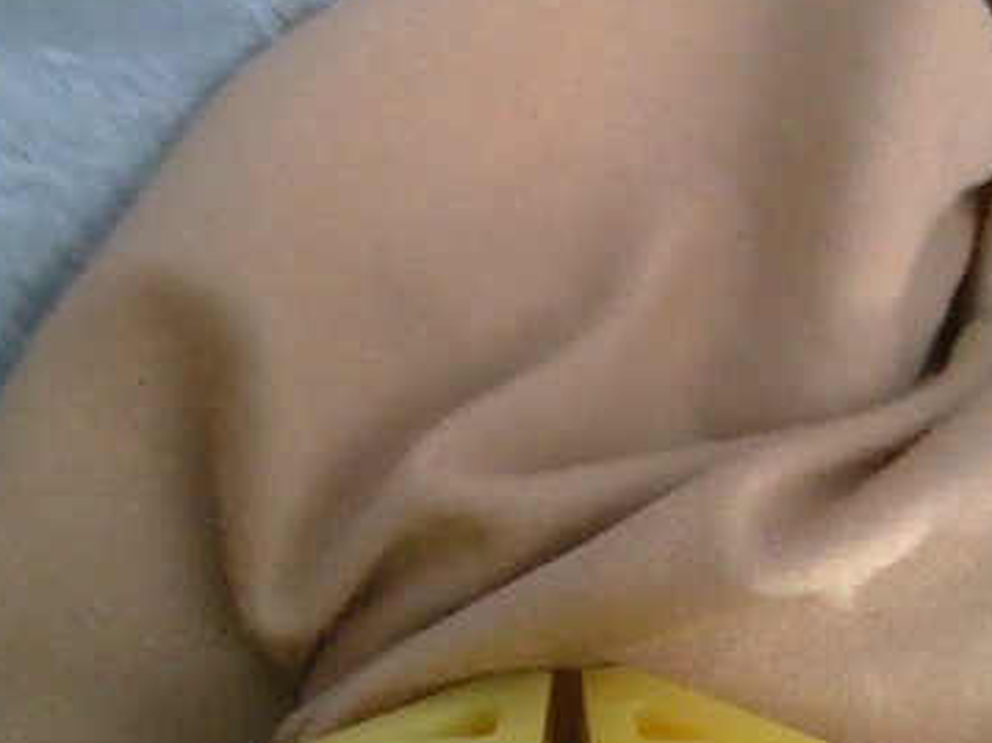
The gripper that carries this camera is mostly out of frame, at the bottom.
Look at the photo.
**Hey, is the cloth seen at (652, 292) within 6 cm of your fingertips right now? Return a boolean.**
true

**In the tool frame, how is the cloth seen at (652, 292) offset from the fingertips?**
right by 0.8 cm / up by 2.9 cm / forward by 2.7 cm

